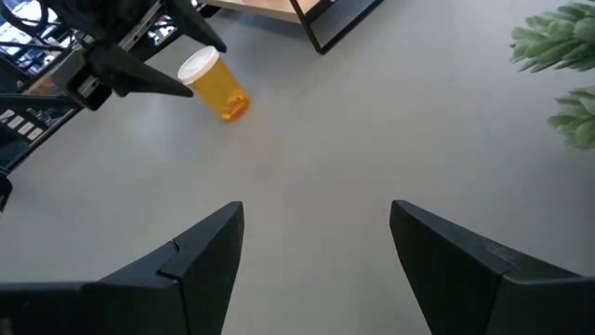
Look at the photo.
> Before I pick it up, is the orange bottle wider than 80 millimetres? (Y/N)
N.
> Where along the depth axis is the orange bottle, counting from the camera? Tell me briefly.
Roughly 287 millimetres.
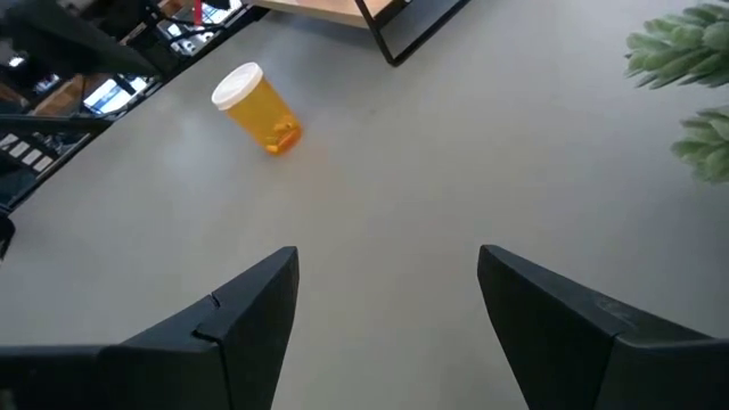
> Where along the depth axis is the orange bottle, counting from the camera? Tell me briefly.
Roughly 285 millimetres.
